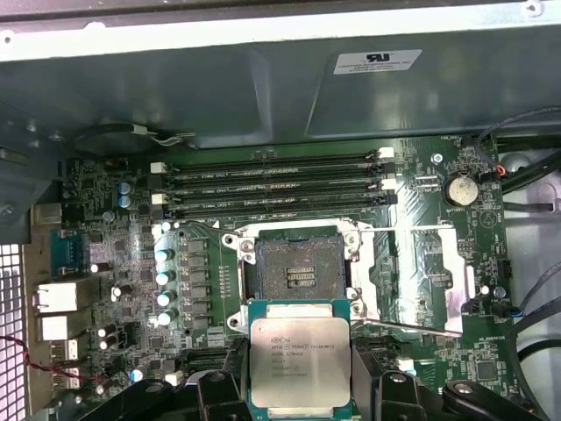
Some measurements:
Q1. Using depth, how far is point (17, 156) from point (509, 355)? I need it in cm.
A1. 30.9

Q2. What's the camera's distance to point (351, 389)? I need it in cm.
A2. 14.4

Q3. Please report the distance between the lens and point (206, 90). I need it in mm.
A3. 147

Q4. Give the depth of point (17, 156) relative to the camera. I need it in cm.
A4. 16.4

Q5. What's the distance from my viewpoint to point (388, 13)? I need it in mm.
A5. 90

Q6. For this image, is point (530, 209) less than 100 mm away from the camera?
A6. no

